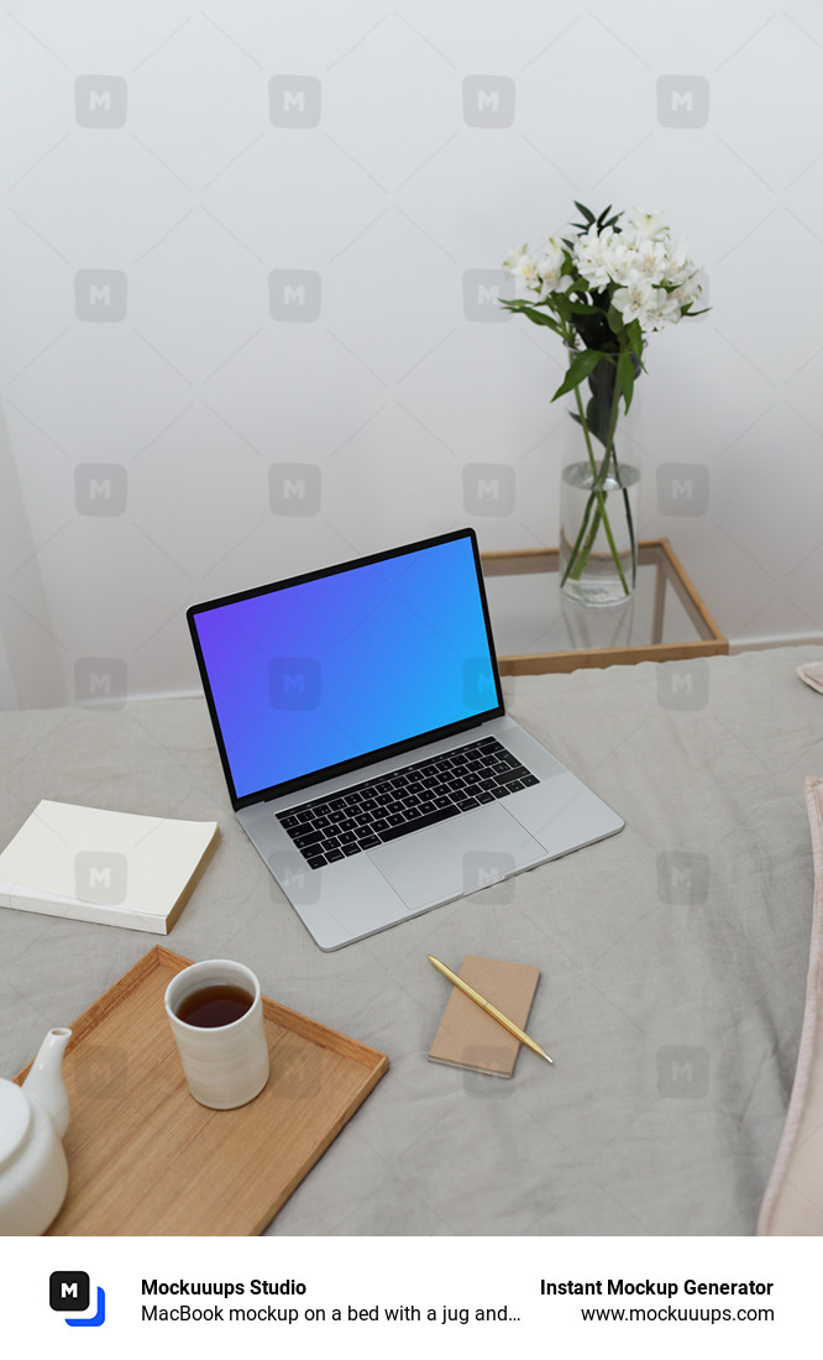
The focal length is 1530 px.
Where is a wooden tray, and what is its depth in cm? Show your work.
Position in the image: (187, 1139)
Opposite edges: (64, 1141), (386, 1071)
Span in pixels = √((386 − 64)² + (1141 − 1071)²) = 330 px
Physical span ≈ 27.7 cm
Distance from the camera = focal length × physical span / span in pixels = 1530 × 27.7 / 330 = 128.4 cm
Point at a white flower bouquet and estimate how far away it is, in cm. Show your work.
Position in the image: (604, 340)
Opposite edges: (577, 596), (609, 207)
Span in pixels = √((609 − 577)² + (596 − 207)²) = 390 px
Physical span ≈ 45.5 cm
Distance from the camera = focal length × physical span / span in pixels = 1530 × 45.5 / 390 = 178.5 cm
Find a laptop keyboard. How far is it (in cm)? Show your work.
Position in the image: (404, 803)
Opposite edges: (293, 841), (518, 762)
Span in pixels = √((518 − 293)² + (841 − 762)²) = 238 px
Physical span ≈ 24.8 cm
Distance from the camera = focal length × physical span / span in pixels = 1530 × 24.8 / 238 = 159.4 cm
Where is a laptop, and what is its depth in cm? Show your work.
Position in the image: (382, 739)
Opposite edges: (272, 585), (481, 887)
Span in pixels = √((481 − 272)² + (887 − 585)²) = 367 px
Physical span ≈ 38.0 cm
Distance from the camera = focal length × physical span / span in pixels = 1530 × 38.0 / 367 = 158.4 cm
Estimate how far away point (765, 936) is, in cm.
141.4
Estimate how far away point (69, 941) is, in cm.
143.9
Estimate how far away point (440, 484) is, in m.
2.293
